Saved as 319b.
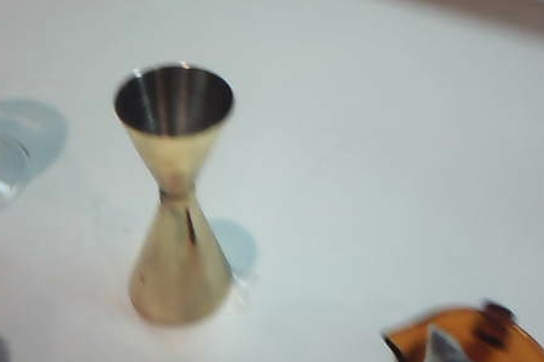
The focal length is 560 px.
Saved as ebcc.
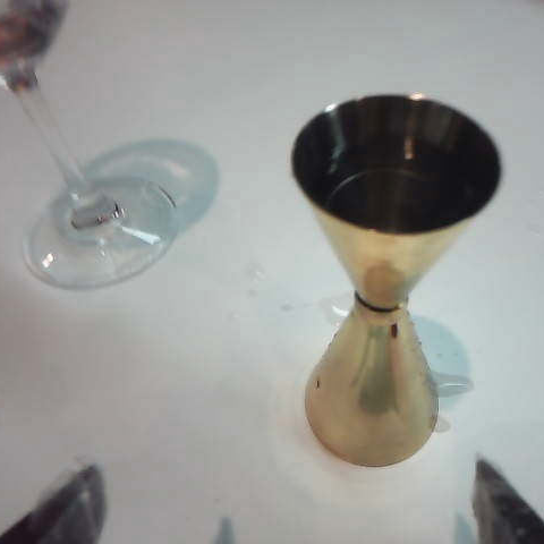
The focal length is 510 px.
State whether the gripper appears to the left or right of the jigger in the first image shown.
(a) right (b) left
(a) right
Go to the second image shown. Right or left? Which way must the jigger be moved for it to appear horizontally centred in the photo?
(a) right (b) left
(b) left
